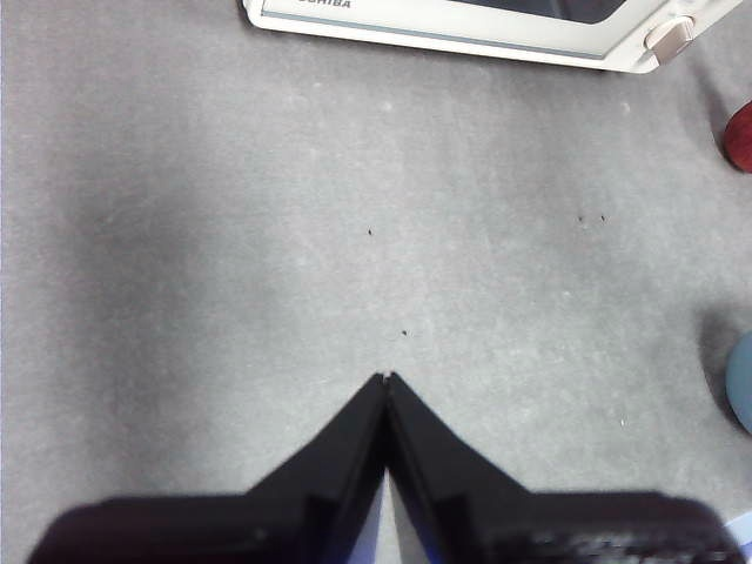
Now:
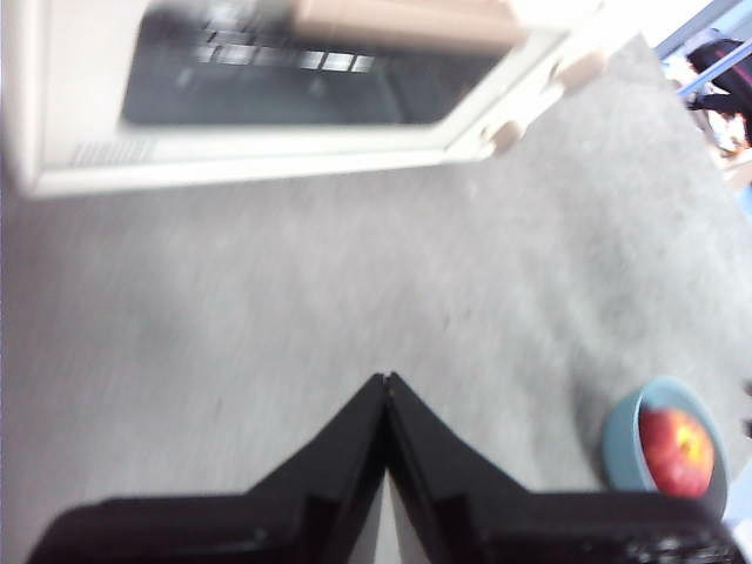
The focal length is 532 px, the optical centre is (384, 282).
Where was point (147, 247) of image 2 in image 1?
[329, 97]
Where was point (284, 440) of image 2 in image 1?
[419, 276]
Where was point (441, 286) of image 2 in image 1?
[580, 186]
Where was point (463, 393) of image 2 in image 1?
[587, 285]
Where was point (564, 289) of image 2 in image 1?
[710, 220]
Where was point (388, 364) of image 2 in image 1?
[518, 241]
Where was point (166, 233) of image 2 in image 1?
[345, 89]
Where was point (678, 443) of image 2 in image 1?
out of view
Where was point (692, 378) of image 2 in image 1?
out of view
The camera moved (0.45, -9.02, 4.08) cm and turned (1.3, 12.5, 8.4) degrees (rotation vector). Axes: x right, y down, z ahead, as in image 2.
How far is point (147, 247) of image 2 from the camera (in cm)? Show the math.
Match in image 1: (329, 97)
Lens distortion: small
Corrected for the turn = (329, 97) rotated by (-1.3, -12.5, -8.4) degrees = (181, 120)
Disparity in y = 120 - 247 = -127 px
Pixels from centre = 120 - 282 = -162 px
Depth = (focal length · move down - pixels from centre · move ahead) / disparity = (532 · (-9.02) - (-162) · 4.08) / (-127) = (-4798.64 - (-660.96)) / (-127) = -4137.68 / (-127) = 32.6 cm
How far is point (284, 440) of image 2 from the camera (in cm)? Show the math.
Match in image 1: (419, 276)
Lens distortion: small
Corrected for the turn = (419, 276) rotated by (-1.3, -12.5, -8.4) degrees = (302, 292)
Disparity in y = 292 - 440 = -148 px
Pixels from centre = 292 - 282 = 10 px
Depth = (focal length · move down - pixels from centre · move ahead) / disparity = (532 · (-9.02) - 10 · 4.08) / (-148) = (-4798.64 - 40.8) / (-148) = -4839.44 / (-148) = 32.7 cm
